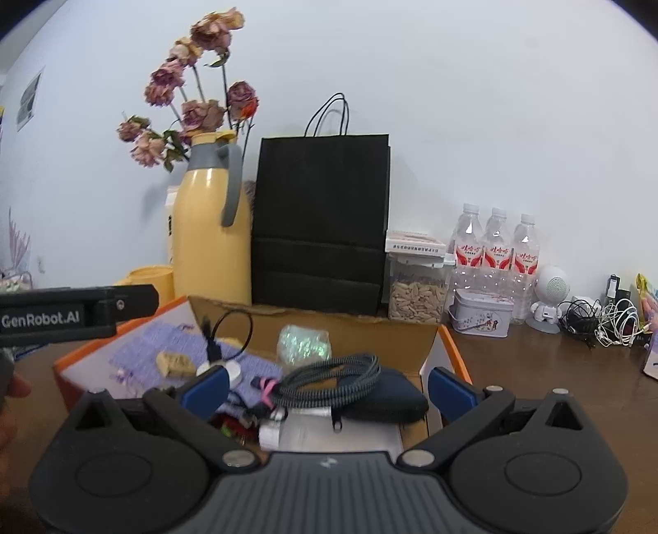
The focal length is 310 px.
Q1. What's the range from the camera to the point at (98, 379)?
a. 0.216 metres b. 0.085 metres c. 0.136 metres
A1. a. 0.216 metres

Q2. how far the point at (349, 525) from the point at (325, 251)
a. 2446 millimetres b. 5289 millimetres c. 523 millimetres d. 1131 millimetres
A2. c. 523 millimetres

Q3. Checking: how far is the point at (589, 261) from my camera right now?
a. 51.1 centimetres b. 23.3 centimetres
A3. a. 51.1 centimetres

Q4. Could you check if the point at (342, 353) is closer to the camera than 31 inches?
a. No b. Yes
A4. b. Yes

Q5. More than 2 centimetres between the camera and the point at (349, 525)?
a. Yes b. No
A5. a. Yes

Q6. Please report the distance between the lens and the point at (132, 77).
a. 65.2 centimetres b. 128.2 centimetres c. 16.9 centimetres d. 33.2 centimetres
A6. a. 65.2 centimetres

